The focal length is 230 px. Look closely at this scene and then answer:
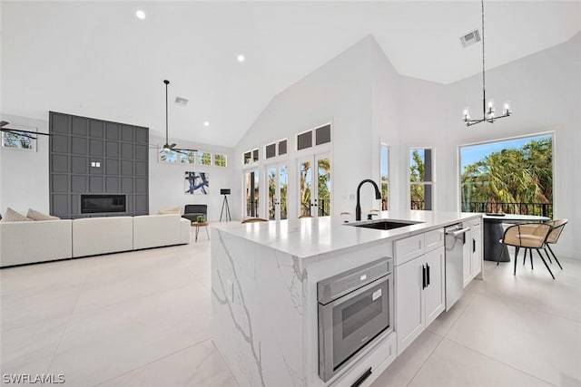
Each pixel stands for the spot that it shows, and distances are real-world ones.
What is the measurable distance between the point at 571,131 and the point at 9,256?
364 inches

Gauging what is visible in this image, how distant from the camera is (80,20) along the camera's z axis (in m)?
4.49

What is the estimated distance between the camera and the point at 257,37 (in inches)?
214

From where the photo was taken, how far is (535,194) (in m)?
4.49

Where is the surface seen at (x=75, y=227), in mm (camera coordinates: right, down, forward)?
(-3694, 594, 3914)

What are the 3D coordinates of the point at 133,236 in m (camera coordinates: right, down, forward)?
(-3.07, 0.84, 4.45)

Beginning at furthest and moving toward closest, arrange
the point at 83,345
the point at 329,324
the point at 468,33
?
1. the point at 468,33
2. the point at 83,345
3. the point at 329,324

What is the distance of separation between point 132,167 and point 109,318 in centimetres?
697

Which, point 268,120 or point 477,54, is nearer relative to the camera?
point 477,54

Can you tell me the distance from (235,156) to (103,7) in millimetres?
5897

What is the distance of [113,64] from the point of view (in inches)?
215

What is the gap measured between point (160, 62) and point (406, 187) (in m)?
6.79

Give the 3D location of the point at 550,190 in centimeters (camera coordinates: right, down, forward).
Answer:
(485, -5, 424)

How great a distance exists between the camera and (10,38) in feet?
14.4

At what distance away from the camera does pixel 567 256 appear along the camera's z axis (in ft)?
12.8

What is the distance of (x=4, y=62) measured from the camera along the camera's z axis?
4.77 m

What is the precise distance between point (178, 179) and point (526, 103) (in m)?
9.83

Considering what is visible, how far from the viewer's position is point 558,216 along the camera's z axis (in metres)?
4.02

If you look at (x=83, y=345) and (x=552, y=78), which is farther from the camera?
(x=552, y=78)

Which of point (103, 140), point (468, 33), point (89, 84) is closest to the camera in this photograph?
point (468, 33)

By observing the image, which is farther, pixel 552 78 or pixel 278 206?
pixel 278 206

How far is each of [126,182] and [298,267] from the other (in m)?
8.55

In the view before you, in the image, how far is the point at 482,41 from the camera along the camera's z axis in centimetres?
420
